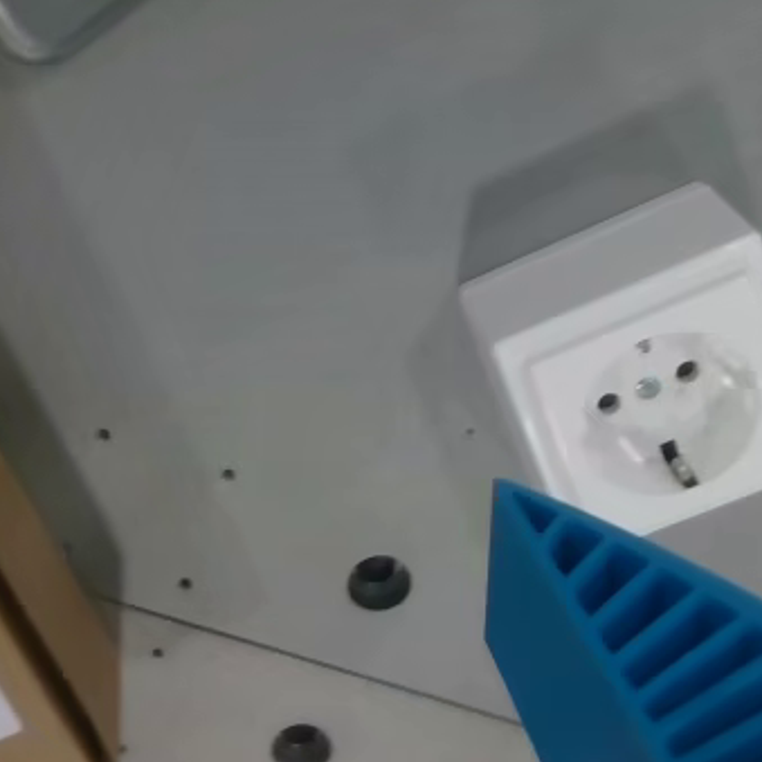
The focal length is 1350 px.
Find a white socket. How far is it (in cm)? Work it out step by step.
Location: (639, 351)
Endpoints: (594, 228), (705, 511)
Apparent size = sqrt((705 - 594)^2 + (511 - 228)^2) = 304 px
Physical size: about 7.4 cm
Distance from the camera = focal length * physical size / apparent size = 1350 * 7.4 / 304 = 32.9 cm
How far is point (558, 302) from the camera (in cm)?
31.3
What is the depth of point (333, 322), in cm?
35.4
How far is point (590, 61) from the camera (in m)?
0.33
